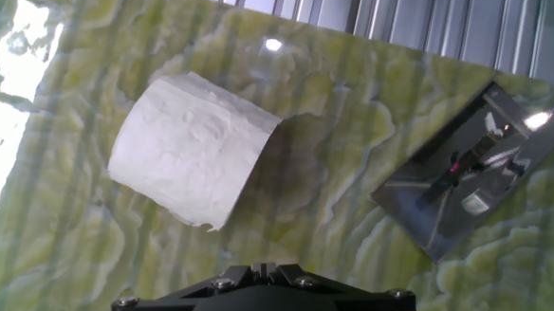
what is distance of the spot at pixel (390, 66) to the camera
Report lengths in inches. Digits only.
18.0

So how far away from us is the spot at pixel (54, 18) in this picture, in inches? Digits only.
17.3

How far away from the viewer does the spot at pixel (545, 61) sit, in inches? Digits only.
18.4

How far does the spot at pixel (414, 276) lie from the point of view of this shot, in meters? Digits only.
0.440

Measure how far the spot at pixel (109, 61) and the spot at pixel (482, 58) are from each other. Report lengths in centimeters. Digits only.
39.4

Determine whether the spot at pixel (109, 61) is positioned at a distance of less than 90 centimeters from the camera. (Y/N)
Y

